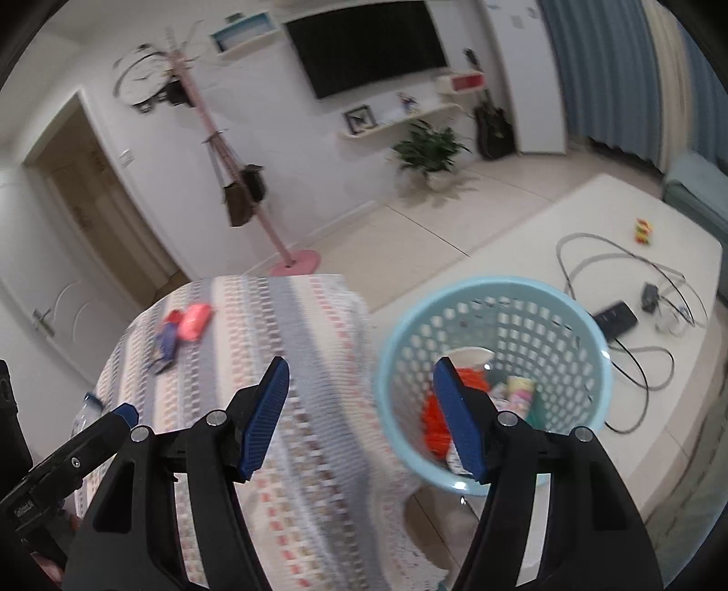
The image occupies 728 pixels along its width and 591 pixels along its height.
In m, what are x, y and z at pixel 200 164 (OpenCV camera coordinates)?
(-0.996, -0.804, 1.363)

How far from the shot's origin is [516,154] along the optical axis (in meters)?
1.994

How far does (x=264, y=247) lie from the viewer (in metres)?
1.825

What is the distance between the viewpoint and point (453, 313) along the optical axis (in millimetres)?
371

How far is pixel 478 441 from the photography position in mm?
69

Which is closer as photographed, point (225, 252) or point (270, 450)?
point (270, 450)

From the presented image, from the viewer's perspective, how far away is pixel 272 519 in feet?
0.495

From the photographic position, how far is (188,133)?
1219mm

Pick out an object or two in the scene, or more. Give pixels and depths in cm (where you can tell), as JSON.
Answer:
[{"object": "pink coat stand", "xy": [270, 230], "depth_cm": 157.0}, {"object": "white paper cup", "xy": [471, 357], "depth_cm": 39.3}, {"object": "pastel carton", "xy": [518, 391], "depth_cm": 36.8}, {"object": "black phone", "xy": [616, 318]}, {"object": "small colourful cube", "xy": [644, 231]}, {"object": "orange crumpled plastic bag", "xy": [434, 420], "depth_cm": 35.9}]

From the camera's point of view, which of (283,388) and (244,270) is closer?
(283,388)

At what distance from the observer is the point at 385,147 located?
1.761 m

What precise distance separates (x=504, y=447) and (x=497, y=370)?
421 millimetres

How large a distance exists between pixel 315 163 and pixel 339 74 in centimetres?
62.7

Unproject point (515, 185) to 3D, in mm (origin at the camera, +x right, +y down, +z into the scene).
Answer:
(1062, -773, 1650)

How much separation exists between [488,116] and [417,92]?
67.3 centimetres

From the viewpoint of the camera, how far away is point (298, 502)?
15.8 centimetres

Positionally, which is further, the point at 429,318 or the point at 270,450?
the point at 429,318

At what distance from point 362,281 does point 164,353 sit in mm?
1207
